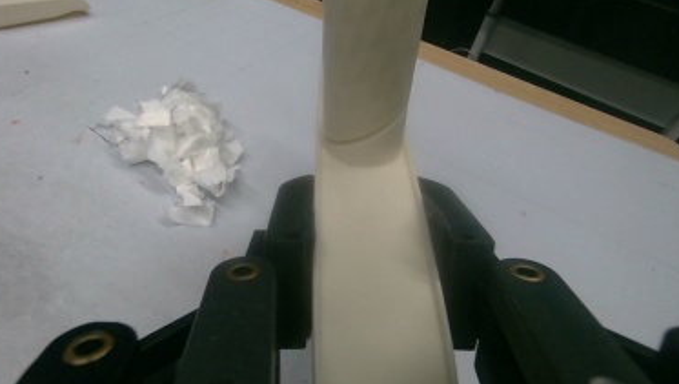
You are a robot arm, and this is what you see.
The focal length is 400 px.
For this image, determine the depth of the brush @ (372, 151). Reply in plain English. Roughly 11cm.
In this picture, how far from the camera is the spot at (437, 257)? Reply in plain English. Estimated at 9cm.
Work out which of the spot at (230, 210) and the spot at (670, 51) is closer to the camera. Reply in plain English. the spot at (230, 210)
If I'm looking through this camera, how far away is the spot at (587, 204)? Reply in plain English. Roughly 30cm.
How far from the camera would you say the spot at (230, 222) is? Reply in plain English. It's 23cm away.
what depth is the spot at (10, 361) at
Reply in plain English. It's 15cm away.
